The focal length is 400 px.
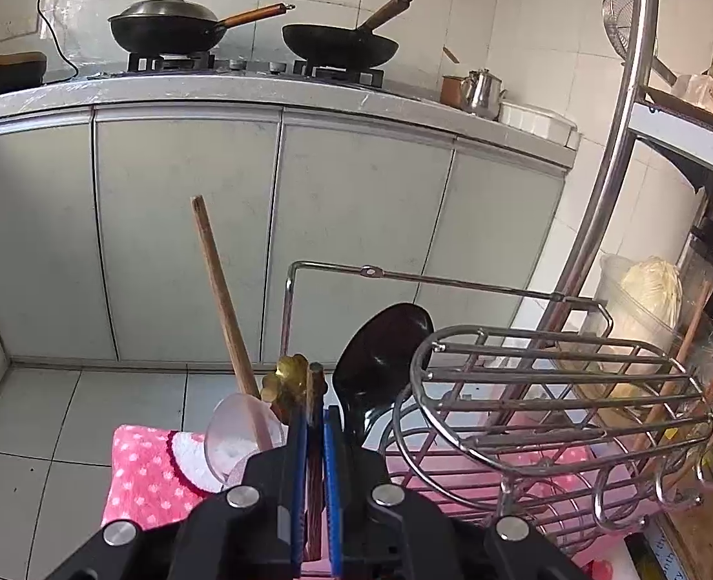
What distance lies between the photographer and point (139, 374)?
3.234ft

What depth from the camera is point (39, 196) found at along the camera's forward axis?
0.655m

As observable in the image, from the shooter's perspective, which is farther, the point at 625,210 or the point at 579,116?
the point at 579,116

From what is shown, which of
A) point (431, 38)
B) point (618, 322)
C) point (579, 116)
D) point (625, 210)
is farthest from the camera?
point (431, 38)

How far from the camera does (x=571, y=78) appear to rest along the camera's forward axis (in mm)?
916

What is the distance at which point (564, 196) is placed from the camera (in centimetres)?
100.6

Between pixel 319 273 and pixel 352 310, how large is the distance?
0.151m

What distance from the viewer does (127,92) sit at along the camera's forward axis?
61.6cm

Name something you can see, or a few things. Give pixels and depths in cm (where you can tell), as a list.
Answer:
- clear spoon [236,444]
- pink dotted cloth [152,483]: 26.9 cm
- black ladle [384,360]: 14.7 cm
- dark chopstick [314,502]
- long wooden handle [223,295]
- wire rack [546,399]

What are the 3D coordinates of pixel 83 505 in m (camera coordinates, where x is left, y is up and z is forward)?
(0.579, -0.458, 0.612)

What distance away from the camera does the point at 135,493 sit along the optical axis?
25.6cm

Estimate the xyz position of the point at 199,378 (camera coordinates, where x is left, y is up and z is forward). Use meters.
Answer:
(0.440, -0.246, 1.036)

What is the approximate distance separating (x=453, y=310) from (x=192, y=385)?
768mm

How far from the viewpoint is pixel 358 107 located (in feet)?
2.508

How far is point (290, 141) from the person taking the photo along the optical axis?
2.545ft

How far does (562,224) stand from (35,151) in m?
1.329

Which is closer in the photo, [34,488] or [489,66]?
[34,488]

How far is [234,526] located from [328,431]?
4.4cm
